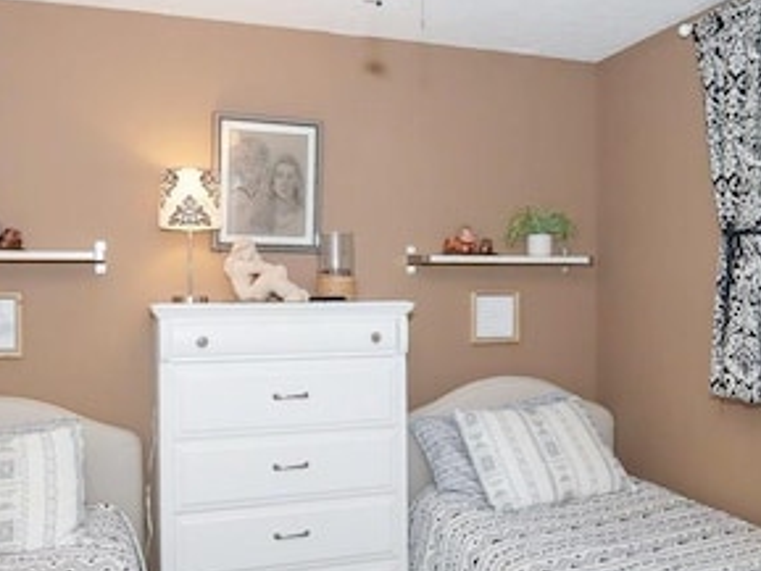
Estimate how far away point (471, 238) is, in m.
3.322
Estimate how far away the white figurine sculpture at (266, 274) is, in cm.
283.2
